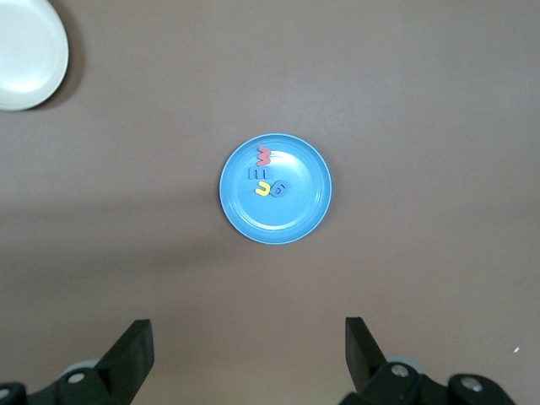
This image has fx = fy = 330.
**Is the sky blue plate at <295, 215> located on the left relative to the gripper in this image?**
nope

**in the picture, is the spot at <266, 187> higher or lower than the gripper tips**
In the picture, the spot at <266, 187> appears higher than the gripper tips.

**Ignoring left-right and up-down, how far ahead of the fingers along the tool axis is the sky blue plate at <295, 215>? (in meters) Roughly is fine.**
The sky blue plate at <295, 215> is 0.44 meters ahead.

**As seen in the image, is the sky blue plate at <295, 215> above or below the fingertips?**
In the image, the sky blue plate at <295, 215> is above the fingertips.

